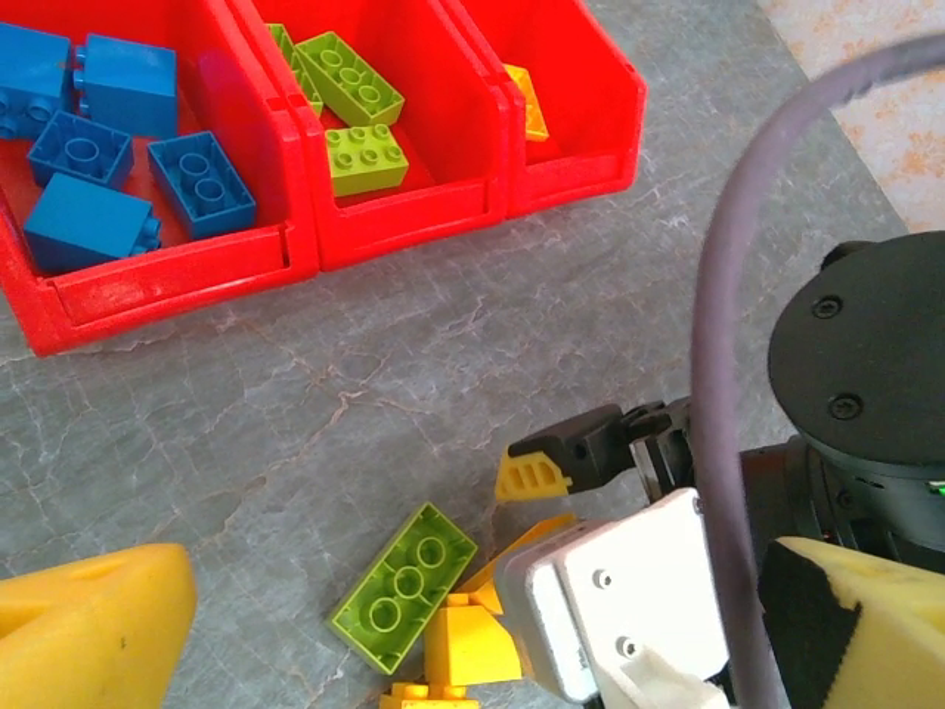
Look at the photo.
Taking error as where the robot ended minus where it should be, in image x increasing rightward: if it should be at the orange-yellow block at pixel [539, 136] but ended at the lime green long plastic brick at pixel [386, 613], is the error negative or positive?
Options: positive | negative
negative
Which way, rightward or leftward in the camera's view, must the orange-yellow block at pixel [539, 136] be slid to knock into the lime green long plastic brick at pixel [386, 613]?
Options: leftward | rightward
leftward
